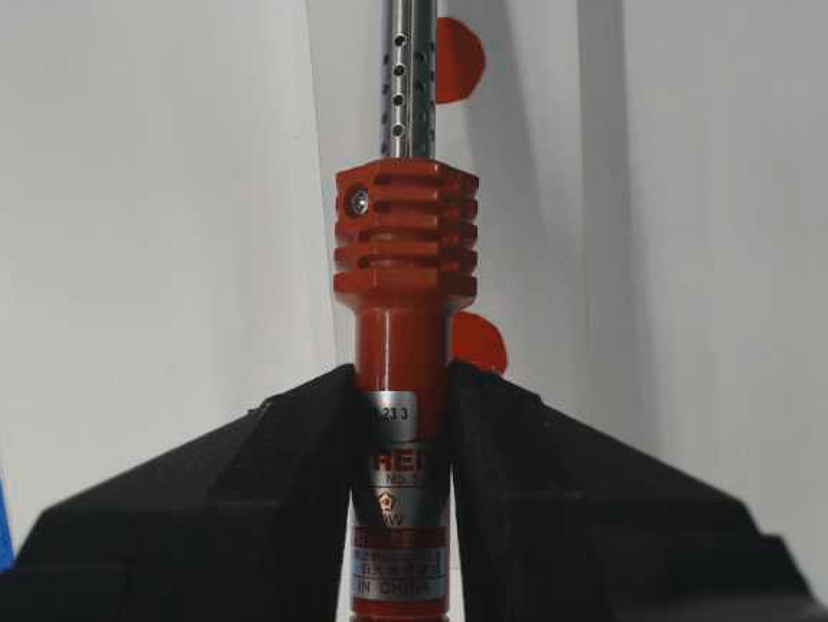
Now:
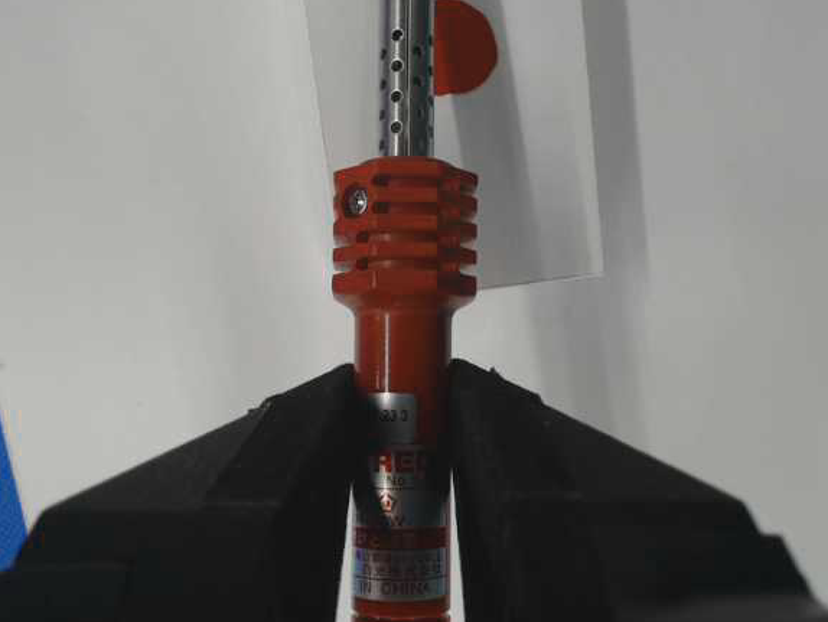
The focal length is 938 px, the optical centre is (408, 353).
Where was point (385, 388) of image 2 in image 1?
moved
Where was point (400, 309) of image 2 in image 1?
moved
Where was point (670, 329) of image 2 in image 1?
hidden
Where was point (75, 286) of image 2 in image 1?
hidden
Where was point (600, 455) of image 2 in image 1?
on the gripper
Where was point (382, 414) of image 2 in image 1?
moved
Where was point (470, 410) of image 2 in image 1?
on the gripper
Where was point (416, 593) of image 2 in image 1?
moved
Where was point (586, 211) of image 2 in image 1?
hidden
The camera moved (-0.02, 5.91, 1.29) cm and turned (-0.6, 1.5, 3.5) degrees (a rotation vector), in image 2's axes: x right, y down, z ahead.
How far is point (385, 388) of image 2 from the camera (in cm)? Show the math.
Match in image 1: it moved, so can't triangulate
Estimated depth ≈ 15.1 cm
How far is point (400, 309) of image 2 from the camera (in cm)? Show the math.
Match in image 1: it moved, so can't triangulate
Estimated depth ≈ 15.1 cm
